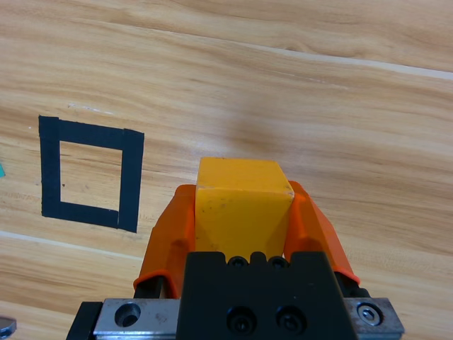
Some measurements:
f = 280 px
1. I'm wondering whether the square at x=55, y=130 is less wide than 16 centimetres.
yep
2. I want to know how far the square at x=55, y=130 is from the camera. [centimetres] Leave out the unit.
26.0
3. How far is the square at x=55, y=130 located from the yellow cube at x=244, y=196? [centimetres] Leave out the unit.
22.4
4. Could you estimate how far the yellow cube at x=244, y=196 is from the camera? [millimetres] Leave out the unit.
122
